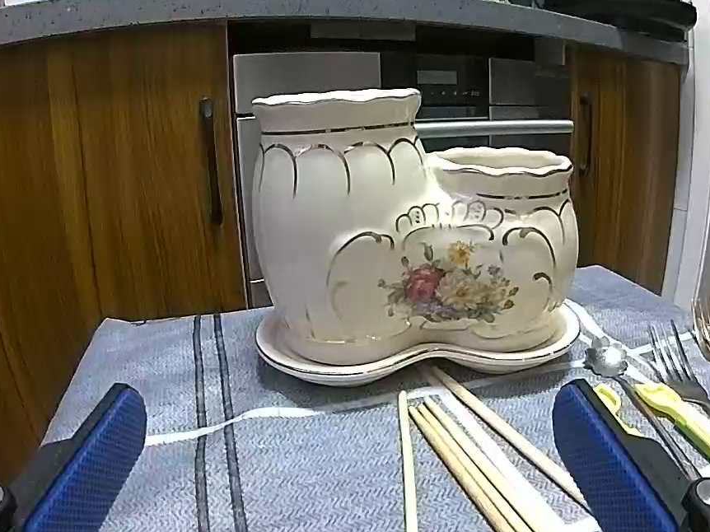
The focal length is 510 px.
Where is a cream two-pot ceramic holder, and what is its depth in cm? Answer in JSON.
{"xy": [409, 245], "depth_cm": 23.4}
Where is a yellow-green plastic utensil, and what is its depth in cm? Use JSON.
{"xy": [706, 443], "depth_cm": 18.4}
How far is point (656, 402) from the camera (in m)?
0.221
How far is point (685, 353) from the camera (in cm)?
26.7
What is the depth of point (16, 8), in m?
0.415
